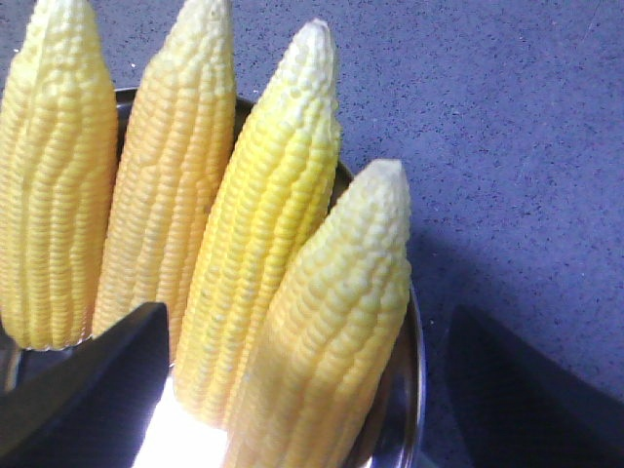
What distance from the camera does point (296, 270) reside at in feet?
0.541

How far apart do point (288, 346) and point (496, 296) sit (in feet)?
0.662

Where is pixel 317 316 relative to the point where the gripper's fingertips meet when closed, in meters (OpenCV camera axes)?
(0.001, 0.001, 0.037)

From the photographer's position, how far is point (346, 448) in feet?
0.584

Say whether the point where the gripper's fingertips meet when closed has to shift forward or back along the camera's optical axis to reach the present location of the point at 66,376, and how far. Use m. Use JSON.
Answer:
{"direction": "back", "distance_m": 0.038}

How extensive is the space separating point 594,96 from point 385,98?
15.8 centimetres

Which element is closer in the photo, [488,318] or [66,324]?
[488,318]

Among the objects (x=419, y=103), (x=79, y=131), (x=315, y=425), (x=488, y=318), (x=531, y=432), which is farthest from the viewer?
(x=419, y=103)

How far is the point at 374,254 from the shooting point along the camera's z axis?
14.6 cm

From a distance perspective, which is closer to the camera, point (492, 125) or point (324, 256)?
point (324, 256)

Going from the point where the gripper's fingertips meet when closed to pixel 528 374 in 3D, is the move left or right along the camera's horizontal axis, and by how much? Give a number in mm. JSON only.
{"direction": "right", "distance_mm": 38}

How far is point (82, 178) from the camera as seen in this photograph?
20.4cm

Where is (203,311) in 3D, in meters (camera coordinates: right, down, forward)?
(-0.046, 0.038, 0.206)

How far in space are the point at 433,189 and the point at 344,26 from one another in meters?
0.169

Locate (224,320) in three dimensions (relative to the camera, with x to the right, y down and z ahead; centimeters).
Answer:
(-3.7, 4.2, 20.7)

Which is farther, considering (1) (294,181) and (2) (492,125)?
(2) (492,125)

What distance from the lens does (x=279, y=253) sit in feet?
0.625

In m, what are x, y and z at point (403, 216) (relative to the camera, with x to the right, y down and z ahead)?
(0.027, -0.001, 0.143)

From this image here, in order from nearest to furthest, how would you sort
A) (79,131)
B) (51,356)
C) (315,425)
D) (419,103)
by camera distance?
(315,425) < (79,131) < (51,356) < (419,103)

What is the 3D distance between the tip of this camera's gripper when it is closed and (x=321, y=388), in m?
0.051

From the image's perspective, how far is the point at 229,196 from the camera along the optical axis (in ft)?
0.622

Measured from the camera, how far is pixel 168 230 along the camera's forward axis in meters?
0.212

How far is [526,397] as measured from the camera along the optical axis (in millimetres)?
84

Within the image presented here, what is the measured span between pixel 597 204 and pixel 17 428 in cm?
36.8

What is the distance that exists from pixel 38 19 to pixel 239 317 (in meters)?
0.132

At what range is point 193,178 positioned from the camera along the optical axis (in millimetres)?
202
